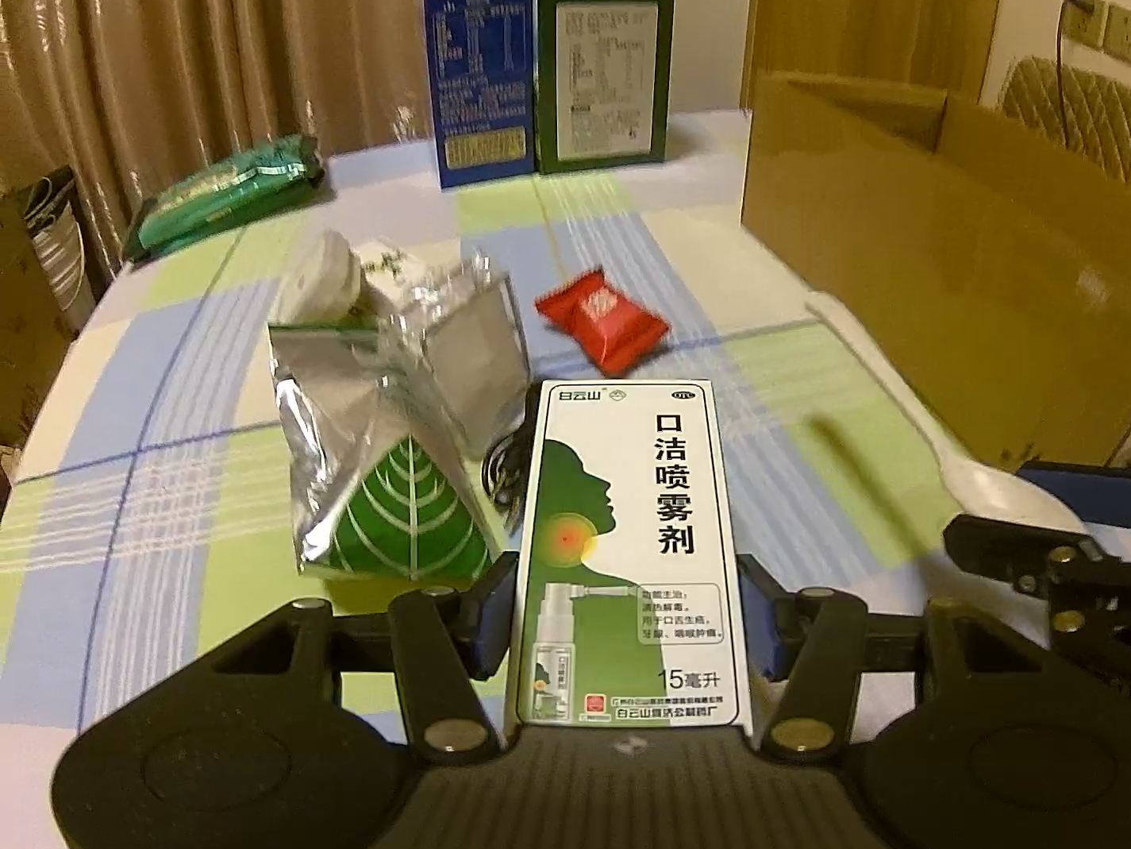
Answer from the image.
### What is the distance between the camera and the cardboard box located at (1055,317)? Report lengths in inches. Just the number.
8

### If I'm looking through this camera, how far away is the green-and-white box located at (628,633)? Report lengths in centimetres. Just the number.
12

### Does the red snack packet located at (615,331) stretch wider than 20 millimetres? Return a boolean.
True

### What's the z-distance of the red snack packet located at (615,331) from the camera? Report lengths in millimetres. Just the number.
310

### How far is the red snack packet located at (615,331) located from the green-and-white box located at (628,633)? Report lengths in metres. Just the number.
0.21

